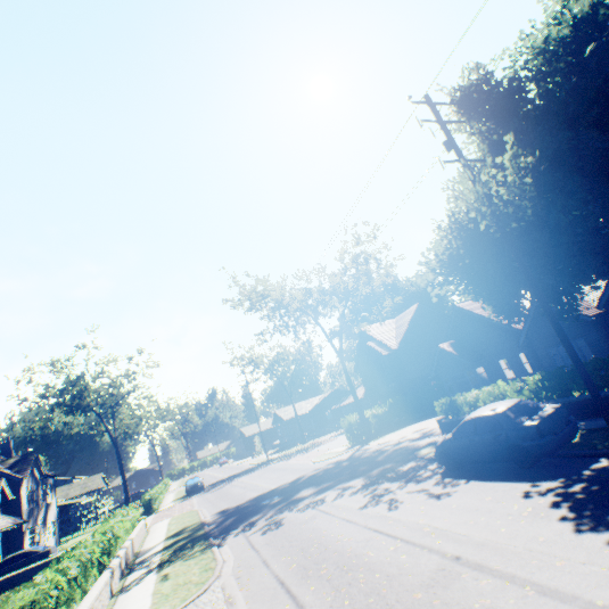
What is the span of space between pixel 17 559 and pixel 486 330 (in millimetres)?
36873

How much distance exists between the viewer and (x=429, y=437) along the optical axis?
2109 cm

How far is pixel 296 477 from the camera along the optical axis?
2508 centimetres

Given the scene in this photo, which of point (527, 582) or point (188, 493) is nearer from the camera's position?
point (527, 582)

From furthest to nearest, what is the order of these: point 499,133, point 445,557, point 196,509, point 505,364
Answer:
point 505,364 > point 196,509 > point 499,133 > point 445,557

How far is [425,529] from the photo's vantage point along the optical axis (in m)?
8.74

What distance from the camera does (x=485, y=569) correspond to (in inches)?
245

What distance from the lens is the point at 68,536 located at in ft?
157

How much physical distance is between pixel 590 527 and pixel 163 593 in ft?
37.1

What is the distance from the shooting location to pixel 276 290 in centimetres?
3322

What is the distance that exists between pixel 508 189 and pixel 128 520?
82.2ft

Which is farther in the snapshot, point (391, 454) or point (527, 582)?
point (391, 454)

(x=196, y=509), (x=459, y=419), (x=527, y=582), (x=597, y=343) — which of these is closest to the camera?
(x=527, y=582)

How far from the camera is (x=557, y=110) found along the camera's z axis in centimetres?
915

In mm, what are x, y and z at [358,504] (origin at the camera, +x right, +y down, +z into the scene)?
(1919, 6988, 13039)

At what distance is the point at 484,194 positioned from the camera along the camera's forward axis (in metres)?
10.2

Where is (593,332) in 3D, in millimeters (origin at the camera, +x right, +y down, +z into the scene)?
(16286, 1584, 19716)

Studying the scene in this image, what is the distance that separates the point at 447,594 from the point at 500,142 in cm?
1417

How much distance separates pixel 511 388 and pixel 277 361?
47553 millimetres

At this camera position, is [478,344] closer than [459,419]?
No

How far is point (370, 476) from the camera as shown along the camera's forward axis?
1678cm

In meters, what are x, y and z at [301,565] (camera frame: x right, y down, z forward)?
(-0.05, 6.57, 9.58)

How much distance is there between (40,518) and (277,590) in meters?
40.6
